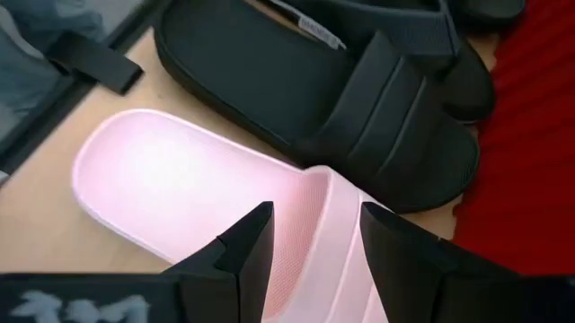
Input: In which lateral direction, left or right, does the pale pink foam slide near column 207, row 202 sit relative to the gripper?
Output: left
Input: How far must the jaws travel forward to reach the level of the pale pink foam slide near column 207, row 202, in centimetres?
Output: 7.4
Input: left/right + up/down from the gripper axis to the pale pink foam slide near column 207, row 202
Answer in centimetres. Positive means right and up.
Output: [-6.5, -3.6]
